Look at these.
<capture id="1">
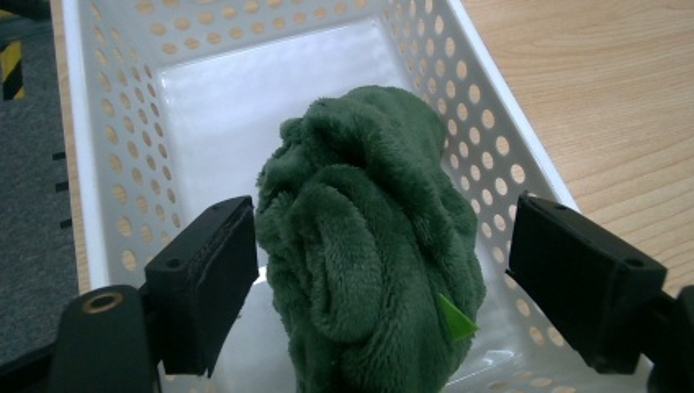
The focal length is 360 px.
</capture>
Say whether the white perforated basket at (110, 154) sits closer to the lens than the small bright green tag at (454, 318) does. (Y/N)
N.
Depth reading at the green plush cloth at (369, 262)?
Roughly 10.2 cm.
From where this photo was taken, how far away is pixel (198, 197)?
Roughly 20.3 cm.
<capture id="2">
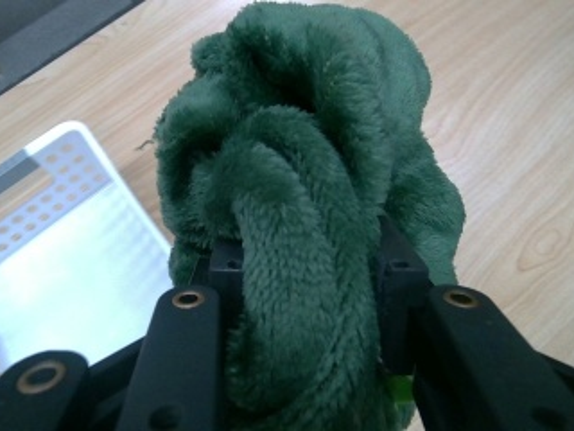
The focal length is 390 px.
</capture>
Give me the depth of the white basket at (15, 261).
Roughly 31.8 cm.
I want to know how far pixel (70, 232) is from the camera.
Roughly 32.5 cm.
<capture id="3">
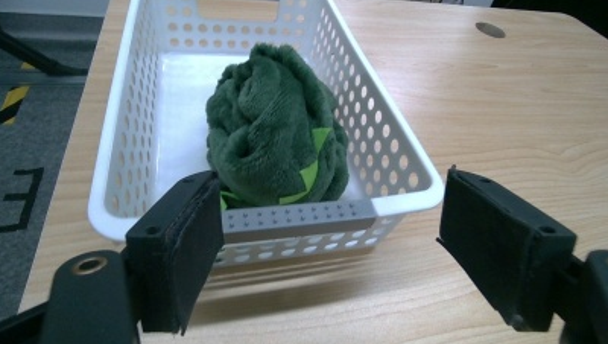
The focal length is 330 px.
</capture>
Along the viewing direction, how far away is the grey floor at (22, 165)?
Roughly 88.5 cm.
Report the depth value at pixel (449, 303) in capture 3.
Roughly 21.6 cm.
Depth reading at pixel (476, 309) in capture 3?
Roughly 21.7 cm.
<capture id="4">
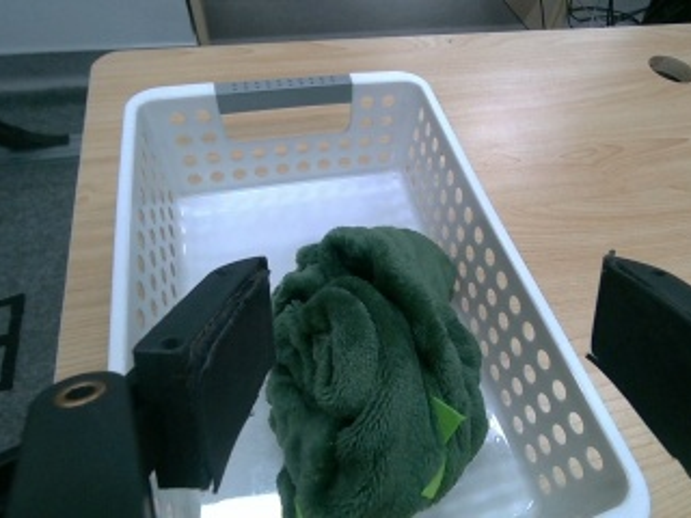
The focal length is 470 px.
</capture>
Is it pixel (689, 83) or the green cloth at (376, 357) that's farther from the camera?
Pixel (689, 83).
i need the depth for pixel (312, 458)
Roughly 15.5 cm.
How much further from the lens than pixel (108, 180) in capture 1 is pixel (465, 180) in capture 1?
Roughly 5.5 cm.
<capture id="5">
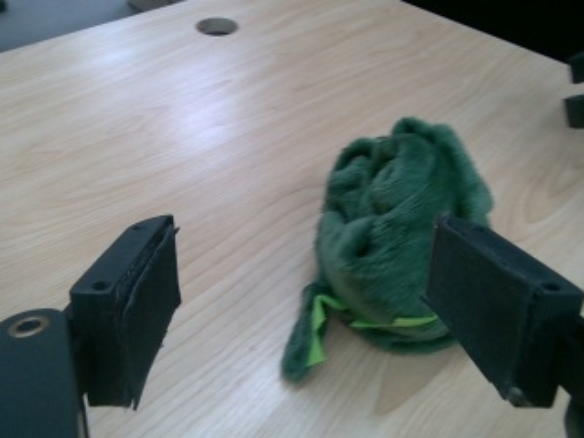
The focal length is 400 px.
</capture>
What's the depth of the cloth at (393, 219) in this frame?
Roughly 17.9 cm.
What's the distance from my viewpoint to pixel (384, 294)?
Roughly 18.3 cm.
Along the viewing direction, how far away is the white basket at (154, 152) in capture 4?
Roughly 27.6 cm.
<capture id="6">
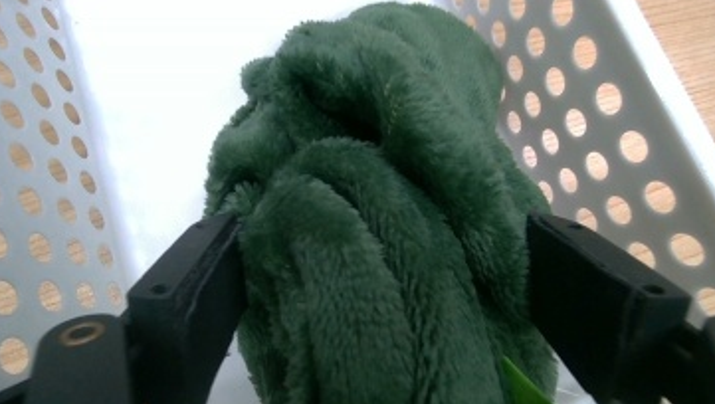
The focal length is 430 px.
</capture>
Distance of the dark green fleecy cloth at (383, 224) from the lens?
Roughly 7.4 cm.
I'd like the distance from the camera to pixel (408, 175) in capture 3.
Roughly 20.1 cm.
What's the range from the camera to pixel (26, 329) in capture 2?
Roughly 29.5 cm.
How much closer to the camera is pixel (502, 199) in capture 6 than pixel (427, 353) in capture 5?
12.8 cm.
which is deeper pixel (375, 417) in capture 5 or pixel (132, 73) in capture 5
Pixel (132, 73) in capture 5.
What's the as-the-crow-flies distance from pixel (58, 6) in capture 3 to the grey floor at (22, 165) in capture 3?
Roughly 69.9 cm.
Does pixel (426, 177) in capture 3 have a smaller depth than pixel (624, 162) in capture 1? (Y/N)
Y.
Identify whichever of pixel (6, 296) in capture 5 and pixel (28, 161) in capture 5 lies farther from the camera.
Pixel (28, 161) in capture 5.
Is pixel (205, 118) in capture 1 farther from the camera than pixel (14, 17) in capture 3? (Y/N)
N.
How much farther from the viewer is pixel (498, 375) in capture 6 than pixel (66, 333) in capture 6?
Roughly 2.3 cm.
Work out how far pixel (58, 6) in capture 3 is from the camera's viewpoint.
Roughly 120.8 cm.
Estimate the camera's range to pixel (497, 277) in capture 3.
Roughly 7.8 cm.
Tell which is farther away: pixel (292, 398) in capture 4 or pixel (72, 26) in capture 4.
Pixel (72, 26) in capture 4.
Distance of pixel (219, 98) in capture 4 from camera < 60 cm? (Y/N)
Y.
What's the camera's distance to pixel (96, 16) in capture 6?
Roughly 17.7 cm.
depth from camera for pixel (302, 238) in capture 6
Roughly 7.3 cm.
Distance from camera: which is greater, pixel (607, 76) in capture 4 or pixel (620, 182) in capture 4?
Pixel (607, 76) in capture 4.
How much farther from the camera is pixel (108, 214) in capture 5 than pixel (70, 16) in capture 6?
7.9 cm.
